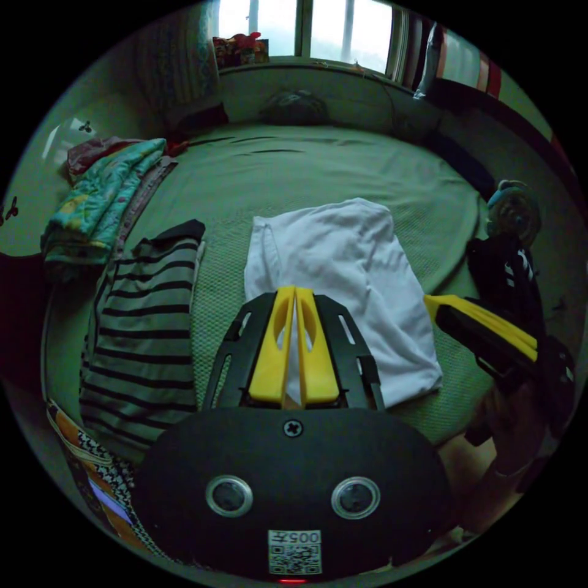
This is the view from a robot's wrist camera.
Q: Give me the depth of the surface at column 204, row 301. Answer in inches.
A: ~9.0 in.
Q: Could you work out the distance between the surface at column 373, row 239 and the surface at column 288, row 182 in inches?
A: ~9.8 in.
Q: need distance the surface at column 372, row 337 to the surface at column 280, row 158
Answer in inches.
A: ~21.5 in.
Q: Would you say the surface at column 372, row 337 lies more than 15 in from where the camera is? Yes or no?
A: No.
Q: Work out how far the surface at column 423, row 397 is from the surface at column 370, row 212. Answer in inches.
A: ~12.7 in.
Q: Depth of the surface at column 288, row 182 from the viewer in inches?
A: ~14.0 in.
